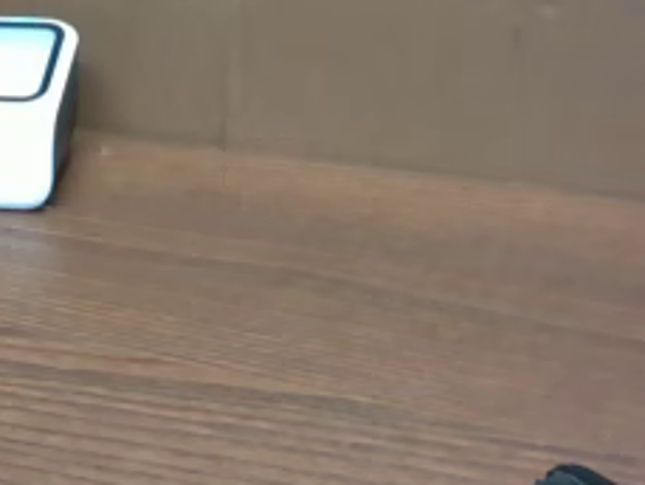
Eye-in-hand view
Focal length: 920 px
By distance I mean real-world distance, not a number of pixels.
Pixel (173,26) to pixel (468,201), how far? Tell me briefly. -> From pixel (173,26) to pixel (468,201) it is 22.6 cm.
Which is the closer of the two, pixel (426,80) or pixel (52,269)? Use a full sentence. -> Weighing pixel (426,80) against pixel (52,269) for camera distance, the nearer is pixel (52,269).
What depth would a depth sensor at the camera report for pixel (587,221)? Tell me briefly. -> The depth of pixel (587,221) is 59.8 cm.
Of pixel (468,201) and pixel (252,446), which sits deeper in the scene? Use a full sentence. -> From the camera's viewpoint, the farther of pixel (468,201) and pixel (252,446) is pixel (468,201).
Measure pixel (587,221) to pixel (468,193), straight line. Tell me briefly. -> distance from pixel (587,221) to pixel (468,193) is roughly 6.9 cm
Could you tell me how far apart pixel (52,269) and pixel (426,80) really are? Use a full sentence. -> The direct distance between pixel (52,269) and pixel (426,80) works out to 27.5 cm.
